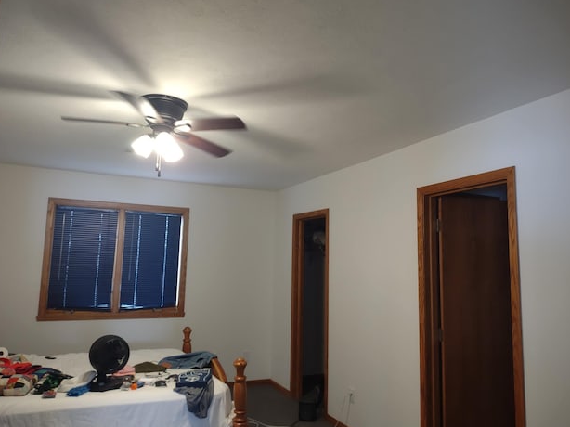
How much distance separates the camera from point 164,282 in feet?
16.9

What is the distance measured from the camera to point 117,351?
3023mm

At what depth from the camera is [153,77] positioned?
2.22m

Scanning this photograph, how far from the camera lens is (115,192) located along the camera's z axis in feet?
16.2

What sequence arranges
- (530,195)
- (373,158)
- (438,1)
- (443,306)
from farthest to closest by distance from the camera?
1. (373,158)
2. (443,306)
3. (530,195)
4. (438,1)

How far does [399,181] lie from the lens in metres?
3.49

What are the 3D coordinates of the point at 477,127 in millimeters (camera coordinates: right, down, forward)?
(1305, -582, 2782)

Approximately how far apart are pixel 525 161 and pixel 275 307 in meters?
3.86

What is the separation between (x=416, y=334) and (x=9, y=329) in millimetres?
4115

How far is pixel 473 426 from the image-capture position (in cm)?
311

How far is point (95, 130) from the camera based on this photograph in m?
3.19

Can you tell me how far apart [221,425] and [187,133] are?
2.05 meters

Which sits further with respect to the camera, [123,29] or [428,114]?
[428,114]

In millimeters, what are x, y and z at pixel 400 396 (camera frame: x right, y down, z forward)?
(921, 1461, 3280)

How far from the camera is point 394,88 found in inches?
90.5

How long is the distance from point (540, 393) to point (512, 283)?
601mm

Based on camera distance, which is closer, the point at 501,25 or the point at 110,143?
the point at 501,25

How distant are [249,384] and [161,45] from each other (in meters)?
4.60

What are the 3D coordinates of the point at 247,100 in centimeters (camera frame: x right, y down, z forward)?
(-23, -69, 252)

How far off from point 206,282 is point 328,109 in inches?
132

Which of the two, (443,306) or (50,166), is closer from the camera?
(443,306)

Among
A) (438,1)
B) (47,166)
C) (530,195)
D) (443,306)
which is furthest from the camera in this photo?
(47,166)

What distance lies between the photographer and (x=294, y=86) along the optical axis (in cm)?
231
